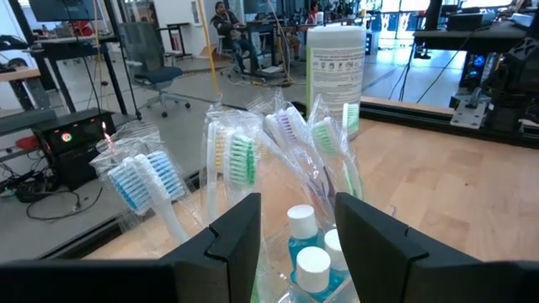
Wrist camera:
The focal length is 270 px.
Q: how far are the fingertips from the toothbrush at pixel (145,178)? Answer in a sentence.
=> The separation between the fingertips and the toothbrush at pixel (145,178) measures 7.8 centimetres.
